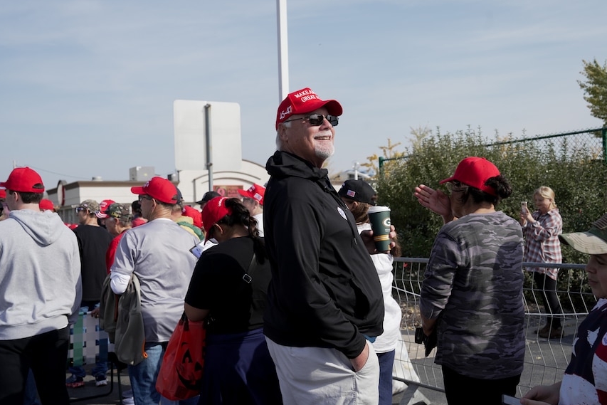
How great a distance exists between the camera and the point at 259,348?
3.47m

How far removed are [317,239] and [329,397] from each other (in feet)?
2.32

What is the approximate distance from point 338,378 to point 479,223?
122 cm

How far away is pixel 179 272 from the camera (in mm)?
4552

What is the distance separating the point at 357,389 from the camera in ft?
8.63

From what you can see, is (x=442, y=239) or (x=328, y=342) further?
(x=442, y=239)

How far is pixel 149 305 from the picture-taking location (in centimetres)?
445

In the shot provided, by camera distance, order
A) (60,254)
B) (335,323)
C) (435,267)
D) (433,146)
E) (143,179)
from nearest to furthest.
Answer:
(335,323) < (435,267) < (60,254) < (433,146) < (143,179)

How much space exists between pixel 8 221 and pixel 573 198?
824 cm

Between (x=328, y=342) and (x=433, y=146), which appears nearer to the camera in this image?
(x=328, y=342)

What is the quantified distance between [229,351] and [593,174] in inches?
314

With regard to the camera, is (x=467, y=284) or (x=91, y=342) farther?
(x=91, y=342)

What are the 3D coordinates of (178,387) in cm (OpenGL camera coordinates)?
(-74, -110, -351)

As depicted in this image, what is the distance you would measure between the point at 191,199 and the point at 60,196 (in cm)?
700

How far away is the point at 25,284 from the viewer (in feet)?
13.7

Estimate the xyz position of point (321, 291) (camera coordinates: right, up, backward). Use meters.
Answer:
(0.08, -0.38, -2.50)

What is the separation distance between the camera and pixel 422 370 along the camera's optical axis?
6152 mm

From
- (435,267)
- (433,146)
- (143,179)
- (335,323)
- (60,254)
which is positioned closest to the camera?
(335,323)

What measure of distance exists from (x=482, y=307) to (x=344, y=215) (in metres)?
1.03

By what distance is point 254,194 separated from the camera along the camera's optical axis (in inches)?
281

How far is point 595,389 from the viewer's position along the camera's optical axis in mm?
2148

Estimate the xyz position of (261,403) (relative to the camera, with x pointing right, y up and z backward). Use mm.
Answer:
(-243, -1160, -3411)

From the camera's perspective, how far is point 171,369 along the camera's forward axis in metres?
3.52
